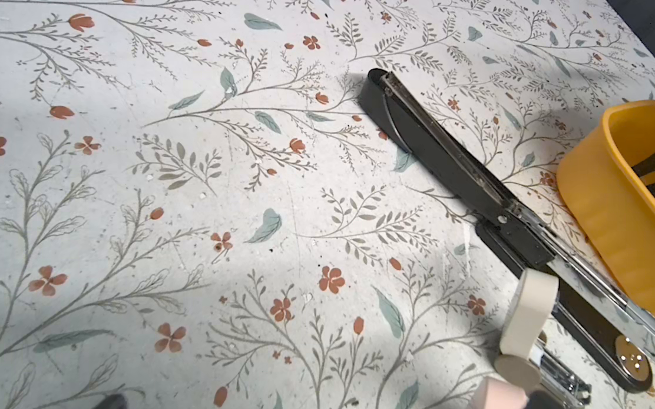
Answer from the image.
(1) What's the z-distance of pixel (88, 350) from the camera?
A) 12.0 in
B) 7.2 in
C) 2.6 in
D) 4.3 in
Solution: B) 7.2 in
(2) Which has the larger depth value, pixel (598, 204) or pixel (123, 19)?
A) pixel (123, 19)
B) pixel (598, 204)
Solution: B) pixel (598, 204)
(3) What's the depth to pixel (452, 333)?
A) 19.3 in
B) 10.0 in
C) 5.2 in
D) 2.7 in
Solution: B) 10.0 in
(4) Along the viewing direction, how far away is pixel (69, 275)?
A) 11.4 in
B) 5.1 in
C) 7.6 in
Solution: C) 7.6 in
